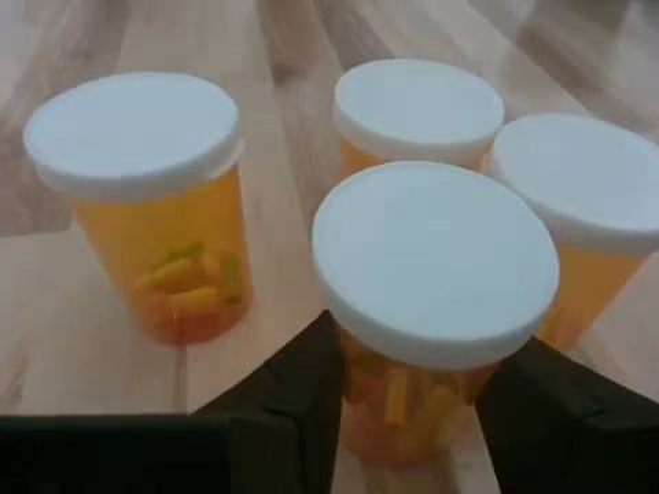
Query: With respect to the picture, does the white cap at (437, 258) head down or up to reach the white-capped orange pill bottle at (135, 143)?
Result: up
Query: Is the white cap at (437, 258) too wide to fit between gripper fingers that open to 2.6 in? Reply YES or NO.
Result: NO
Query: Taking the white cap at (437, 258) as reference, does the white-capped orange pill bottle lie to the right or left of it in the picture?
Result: left
